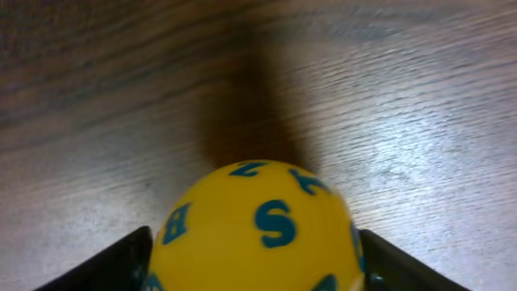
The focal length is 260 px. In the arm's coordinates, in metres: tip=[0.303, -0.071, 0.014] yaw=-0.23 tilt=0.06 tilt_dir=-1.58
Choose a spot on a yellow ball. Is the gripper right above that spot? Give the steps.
Yellow ball: pixel (257, 234)
Where the gripper would land: (255, 197)
Gap right in the image ≈ 0.000 m
Gap up in the image ≈ 0.023 m, ignoring height (the point only appears below the landing spot because of the viewpoint)
Image right, in the arm's axes = (cos(yaw), sin(yaw)) = (cos(-0.23), sin(-0.23)) = (0.974, -0.228)
Image up, in the arm's axes = (-sin(yaw), cos(yaw)) = (0.228, 0.974)
Move = gap right × image right + gap up × image up = 0.000 × (0.974, -0.228) + 0.023 × (0.228, 0.974) = (0.005, 0.022) m
Goal = tip + move = (0.303, -0.071) + (0.005, 0.022) = (0.308, -0.049) m
Distance to move = √(0.005² + 0.022²) = 0.023 m
Lined up (within 0.02 m)? 0.023 ≥ 0.02, so no
